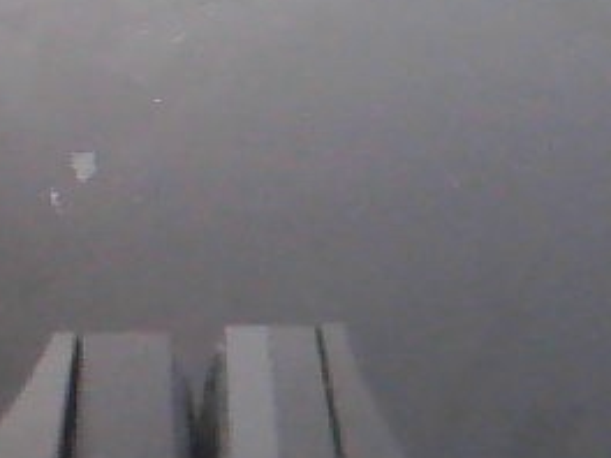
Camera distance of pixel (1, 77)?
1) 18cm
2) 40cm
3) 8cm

2

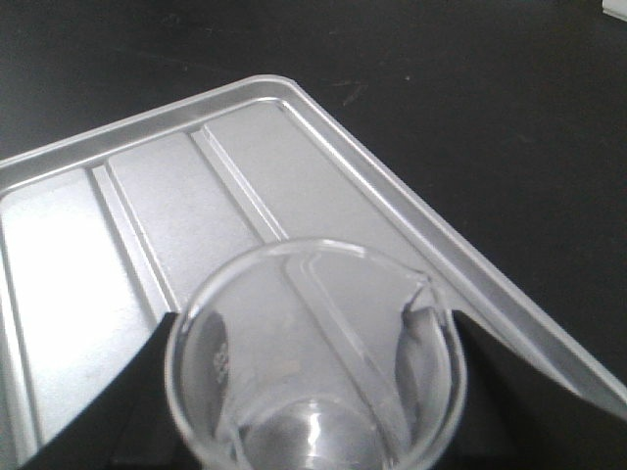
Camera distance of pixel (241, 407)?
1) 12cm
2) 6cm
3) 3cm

1

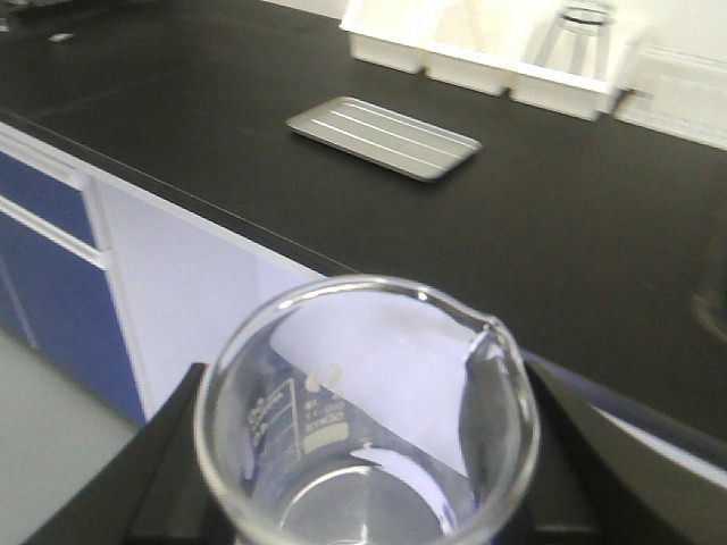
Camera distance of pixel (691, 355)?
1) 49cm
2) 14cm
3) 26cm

1

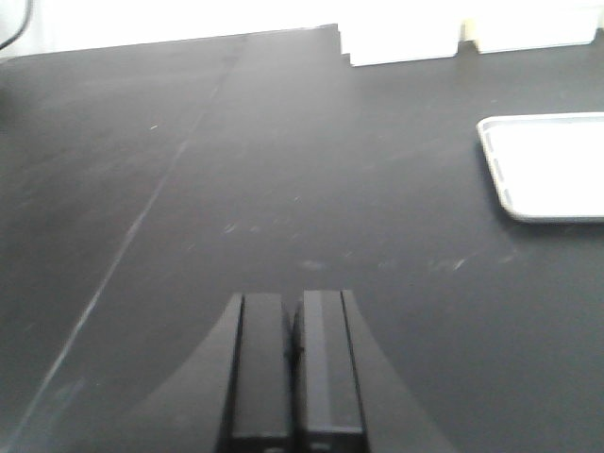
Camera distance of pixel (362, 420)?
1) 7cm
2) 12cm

1

